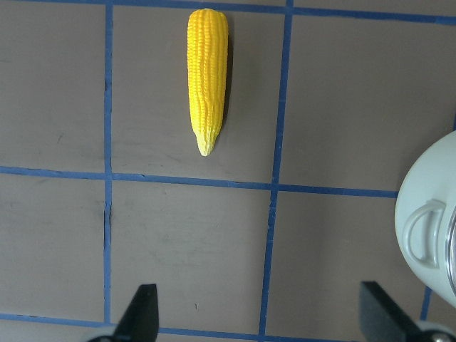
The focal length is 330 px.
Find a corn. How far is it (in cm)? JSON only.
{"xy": [208, 24], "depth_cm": 40.8}
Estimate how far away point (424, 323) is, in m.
0.498
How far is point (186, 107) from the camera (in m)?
0.465
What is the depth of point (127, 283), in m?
0.507
